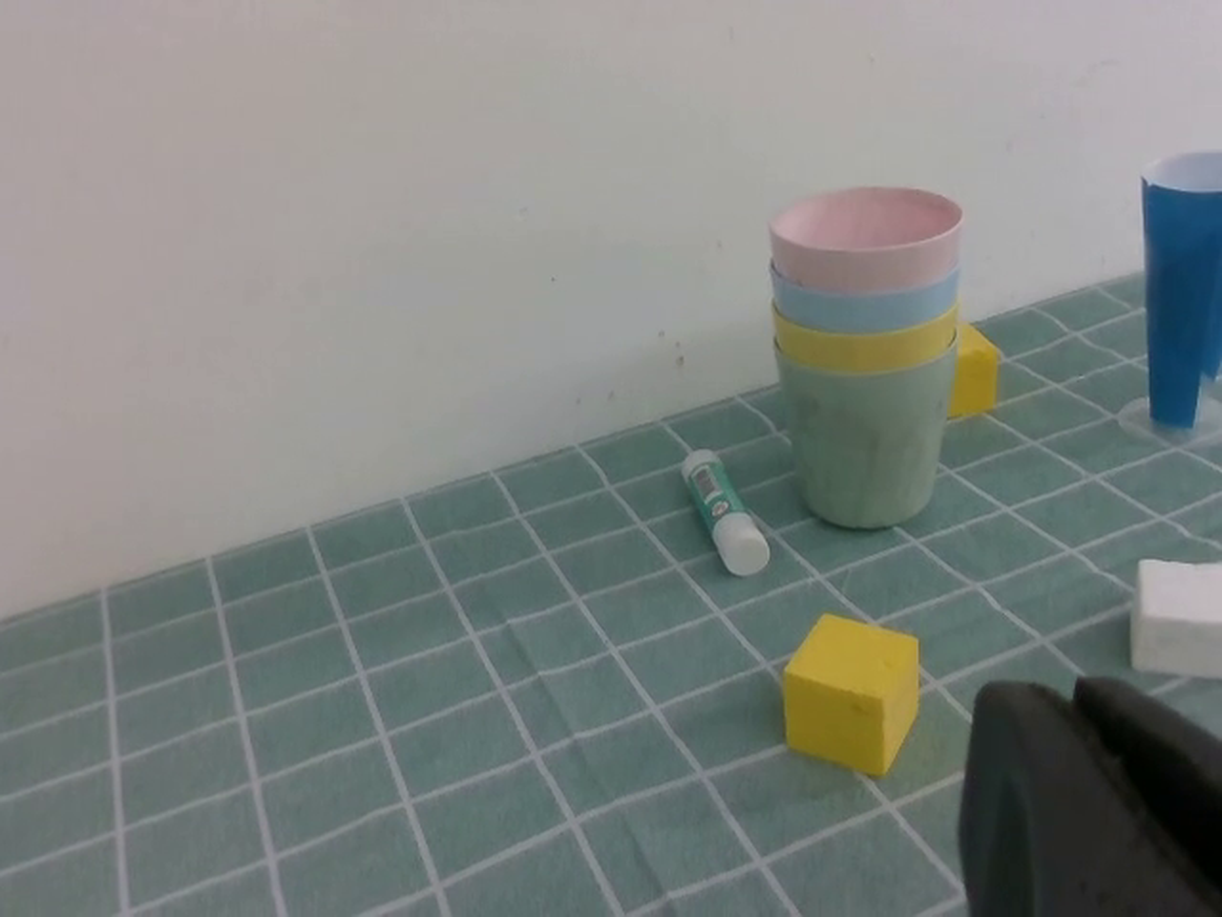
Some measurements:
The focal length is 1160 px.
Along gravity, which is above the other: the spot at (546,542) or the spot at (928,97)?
the spot at (928,97)
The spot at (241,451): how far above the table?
5.2 cm
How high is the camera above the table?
30.4 cm
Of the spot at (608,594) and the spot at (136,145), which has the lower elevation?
the spot at (608,594)
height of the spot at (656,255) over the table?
9.9 cm
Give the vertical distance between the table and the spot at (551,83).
19.6 cm
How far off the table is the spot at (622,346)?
5.2 cm
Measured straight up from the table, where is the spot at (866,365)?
9.1 cm
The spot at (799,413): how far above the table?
6.0 cm
